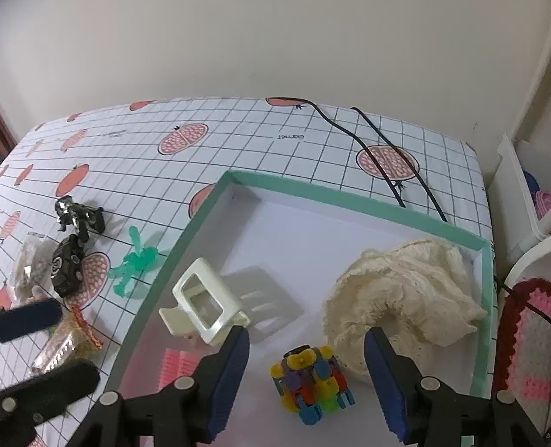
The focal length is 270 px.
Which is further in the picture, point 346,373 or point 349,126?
point 349,126

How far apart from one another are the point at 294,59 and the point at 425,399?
456mm

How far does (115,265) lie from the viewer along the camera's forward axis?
0.740 ft

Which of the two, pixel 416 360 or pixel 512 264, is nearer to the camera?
pixel 416 360

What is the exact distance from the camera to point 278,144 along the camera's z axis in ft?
0.98

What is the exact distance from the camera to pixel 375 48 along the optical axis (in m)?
0.32

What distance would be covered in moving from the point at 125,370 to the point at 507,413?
8.42 inches

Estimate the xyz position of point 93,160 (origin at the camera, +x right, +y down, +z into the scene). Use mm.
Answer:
(-292, -111, 351)

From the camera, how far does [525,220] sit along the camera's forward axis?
21.3cm

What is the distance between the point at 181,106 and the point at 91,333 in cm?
36.1

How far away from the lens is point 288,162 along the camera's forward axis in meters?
0.28

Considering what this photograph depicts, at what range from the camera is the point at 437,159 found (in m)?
0.27

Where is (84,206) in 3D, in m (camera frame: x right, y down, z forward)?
(-0.233, -0.030, 0.268)

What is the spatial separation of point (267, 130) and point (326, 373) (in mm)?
278

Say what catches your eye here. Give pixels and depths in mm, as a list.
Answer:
- shallow box (194, 225): 207 mm
- cream knitted cloth (408, 299): 136 mm
- block toy (310, 384): 119 mm
- glossy cream hair clip (205, 310): 165 mm

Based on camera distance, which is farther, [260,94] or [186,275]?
[260,94]

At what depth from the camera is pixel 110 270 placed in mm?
213

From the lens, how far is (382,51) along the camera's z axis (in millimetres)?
314
